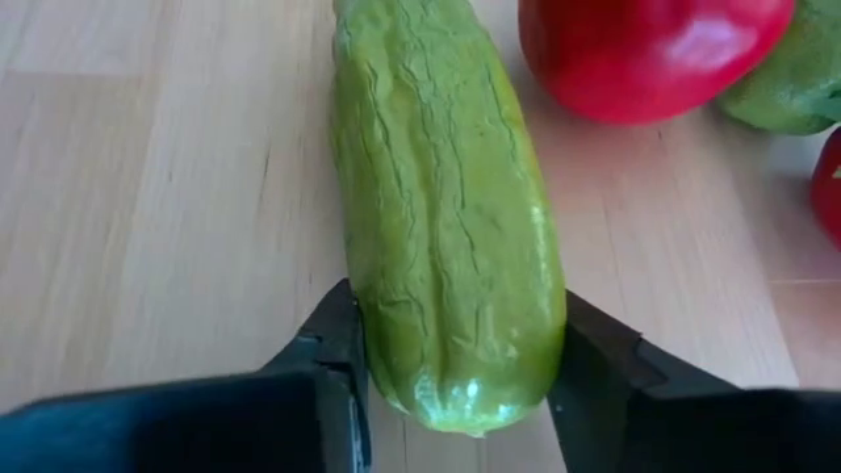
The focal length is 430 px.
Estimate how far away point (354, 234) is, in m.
0.100
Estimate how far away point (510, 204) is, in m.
0.088
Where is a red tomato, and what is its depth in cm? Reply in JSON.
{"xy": [632, 59], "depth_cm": 10.4}
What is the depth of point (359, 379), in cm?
7.5
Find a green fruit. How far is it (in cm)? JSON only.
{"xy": [454, 264], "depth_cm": 8.4}
